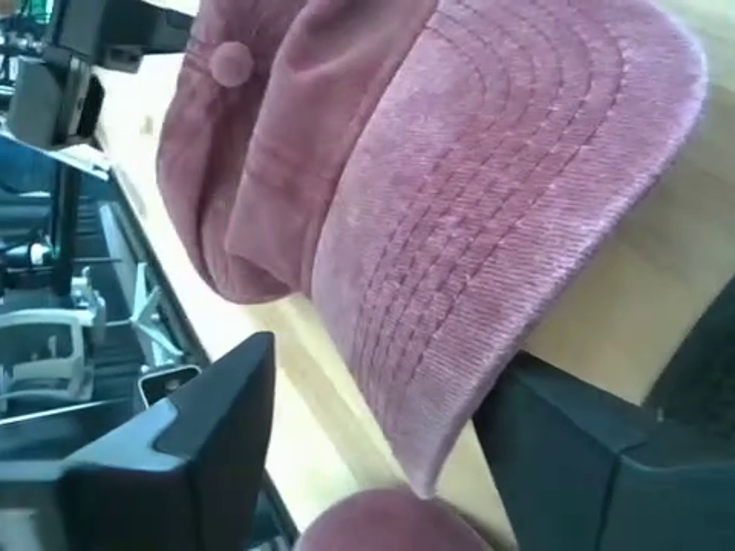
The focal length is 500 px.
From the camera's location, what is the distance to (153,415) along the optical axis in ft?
0.211

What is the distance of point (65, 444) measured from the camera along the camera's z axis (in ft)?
7.246

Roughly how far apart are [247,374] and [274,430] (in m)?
0.227

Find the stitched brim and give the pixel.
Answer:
[458,262]

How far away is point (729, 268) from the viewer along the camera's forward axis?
12.1cm

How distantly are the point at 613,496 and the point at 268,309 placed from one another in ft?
0.787

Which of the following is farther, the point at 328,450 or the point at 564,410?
the point at 328,450

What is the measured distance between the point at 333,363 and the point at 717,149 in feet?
0.565

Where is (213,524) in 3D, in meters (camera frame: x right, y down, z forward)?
(-0.020, 0.032, 0.063)

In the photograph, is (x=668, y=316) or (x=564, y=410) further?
(x=668, y=316)

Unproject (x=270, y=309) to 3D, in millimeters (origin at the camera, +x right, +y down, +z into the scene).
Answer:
(-56, 20, 285)

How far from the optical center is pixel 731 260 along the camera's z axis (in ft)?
0.396

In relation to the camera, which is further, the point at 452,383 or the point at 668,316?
the point at 668,316

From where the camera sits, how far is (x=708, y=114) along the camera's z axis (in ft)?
0.399

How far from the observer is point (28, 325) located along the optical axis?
2.037 m

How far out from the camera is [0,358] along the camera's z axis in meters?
2.026

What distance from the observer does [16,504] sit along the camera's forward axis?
0.108ft
